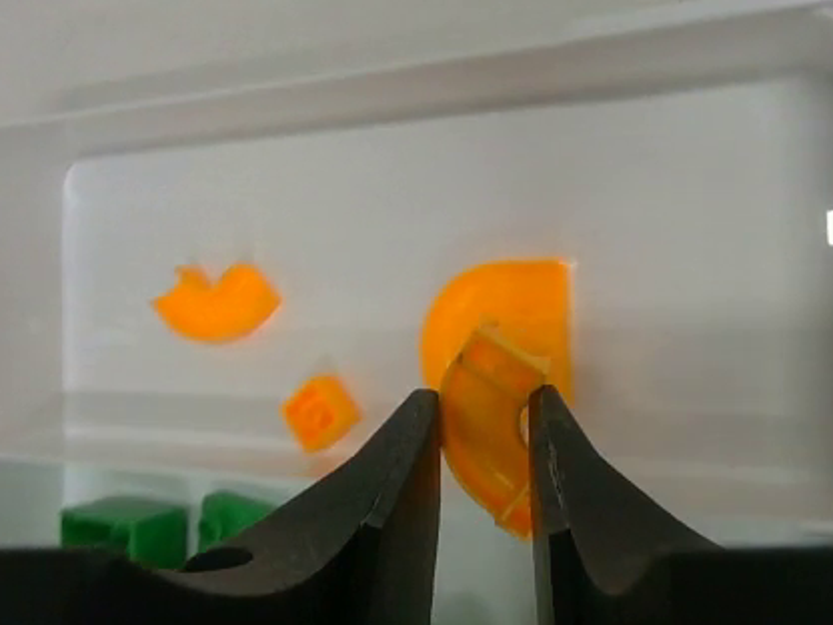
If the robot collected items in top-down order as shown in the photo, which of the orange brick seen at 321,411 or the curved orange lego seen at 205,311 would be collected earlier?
The curved orange lego.
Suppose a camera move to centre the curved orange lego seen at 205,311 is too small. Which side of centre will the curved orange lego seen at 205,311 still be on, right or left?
Left.
